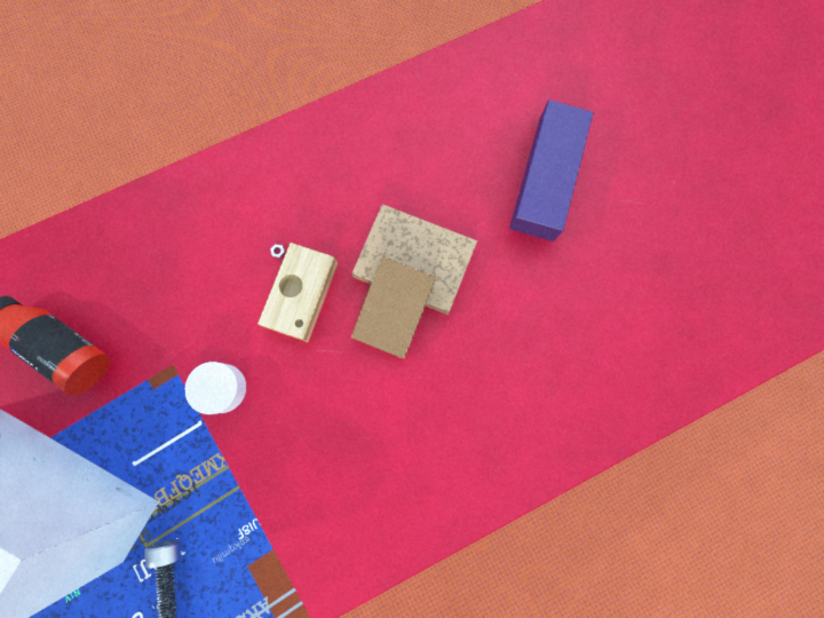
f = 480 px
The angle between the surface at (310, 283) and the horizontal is 0°.
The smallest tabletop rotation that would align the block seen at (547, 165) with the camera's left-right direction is 73°.
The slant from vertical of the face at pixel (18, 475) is 0°.
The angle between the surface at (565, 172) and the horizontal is 0°.
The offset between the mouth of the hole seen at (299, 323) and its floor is 0.8 cm.
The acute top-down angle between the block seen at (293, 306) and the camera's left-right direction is 71°.
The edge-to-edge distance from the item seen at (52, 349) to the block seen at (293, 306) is 15.3 cm.
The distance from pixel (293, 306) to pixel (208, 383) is 11.1 cm.
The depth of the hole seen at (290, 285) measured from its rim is 1.6 cm.
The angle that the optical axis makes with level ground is 80°.
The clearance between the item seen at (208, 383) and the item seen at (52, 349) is 8.9 cm.
